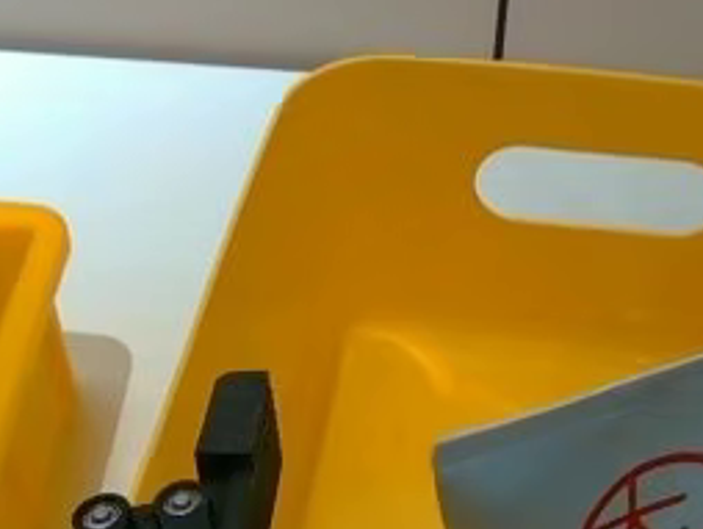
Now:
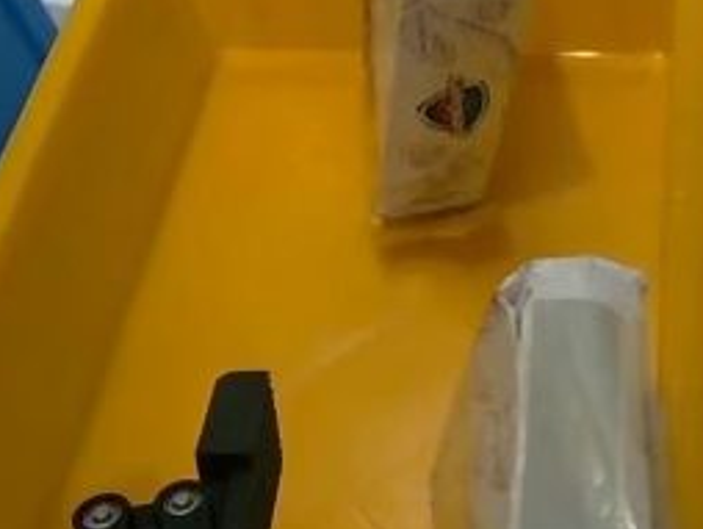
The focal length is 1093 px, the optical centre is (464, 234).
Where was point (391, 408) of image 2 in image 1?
out of view
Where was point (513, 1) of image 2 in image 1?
out of view
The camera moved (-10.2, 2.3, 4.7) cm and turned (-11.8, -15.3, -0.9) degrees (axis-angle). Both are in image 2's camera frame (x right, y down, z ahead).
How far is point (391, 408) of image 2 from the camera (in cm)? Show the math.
Same point in image 1: out of view, so can't triangulate
Depth by eye ≈ 30.4 cm
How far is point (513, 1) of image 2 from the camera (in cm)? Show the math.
Same point in image 1: out of view, so can't triangulate
Depth by eye ≈ 26.7 cm
